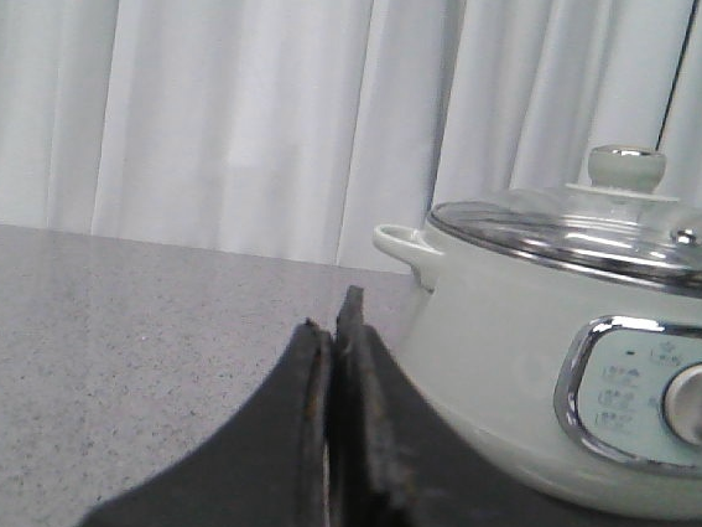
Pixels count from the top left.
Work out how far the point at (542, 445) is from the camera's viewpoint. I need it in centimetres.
about 32.2 cm
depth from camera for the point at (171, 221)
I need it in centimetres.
about 77.6 cm
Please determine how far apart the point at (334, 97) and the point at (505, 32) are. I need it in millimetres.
about 226 mm
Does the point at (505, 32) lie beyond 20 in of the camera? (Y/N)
Y
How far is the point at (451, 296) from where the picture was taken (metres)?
about 0.357 m
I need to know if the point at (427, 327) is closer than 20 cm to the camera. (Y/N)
N
